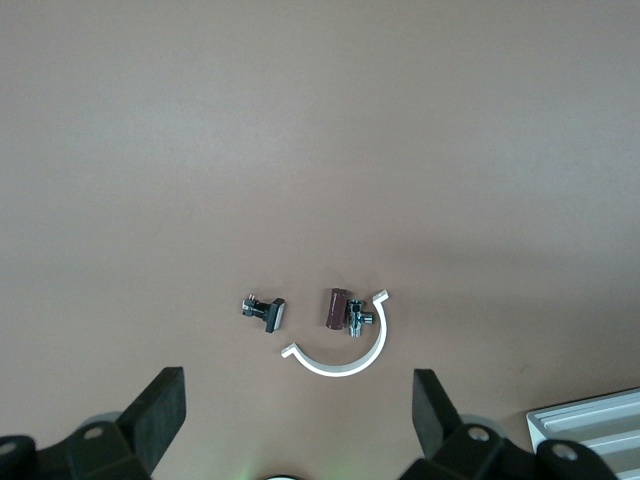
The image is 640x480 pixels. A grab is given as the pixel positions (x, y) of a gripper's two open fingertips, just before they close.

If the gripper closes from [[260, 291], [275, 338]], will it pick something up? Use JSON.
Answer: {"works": true}

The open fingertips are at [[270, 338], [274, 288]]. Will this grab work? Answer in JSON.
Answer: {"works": true}

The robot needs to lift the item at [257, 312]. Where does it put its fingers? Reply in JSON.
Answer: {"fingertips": [[259, 337], [270, 286]]}

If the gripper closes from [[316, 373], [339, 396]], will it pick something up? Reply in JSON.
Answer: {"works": false, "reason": "misses"}

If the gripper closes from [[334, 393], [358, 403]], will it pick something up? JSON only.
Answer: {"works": false, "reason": "misses"}

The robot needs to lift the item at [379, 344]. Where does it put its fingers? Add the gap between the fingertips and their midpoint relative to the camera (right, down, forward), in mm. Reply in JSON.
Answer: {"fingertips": [[366, 337], [389, 348]], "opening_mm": 44, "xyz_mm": [91, 163, 640]}

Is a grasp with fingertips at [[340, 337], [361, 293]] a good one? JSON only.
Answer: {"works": true}

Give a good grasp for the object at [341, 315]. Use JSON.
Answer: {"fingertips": [[325, 300], [368, 327]]}

